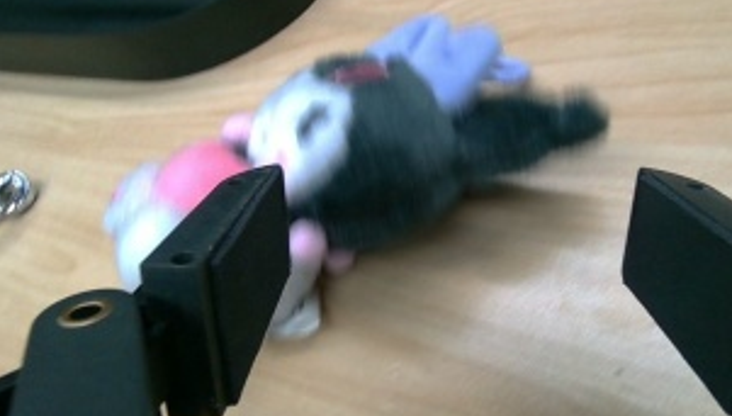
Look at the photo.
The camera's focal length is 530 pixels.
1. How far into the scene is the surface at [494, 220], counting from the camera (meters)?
The surface at [494, 220] sits about 0.160 meters away.
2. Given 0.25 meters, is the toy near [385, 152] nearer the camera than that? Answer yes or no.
yes
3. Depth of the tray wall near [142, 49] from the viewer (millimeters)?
It's 244 millimeters away.
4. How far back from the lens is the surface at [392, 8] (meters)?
Maybe 0.237 meters.
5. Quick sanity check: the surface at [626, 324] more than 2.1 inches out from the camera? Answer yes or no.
yes
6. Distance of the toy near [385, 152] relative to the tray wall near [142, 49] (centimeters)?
roughly 16.4 centimeters
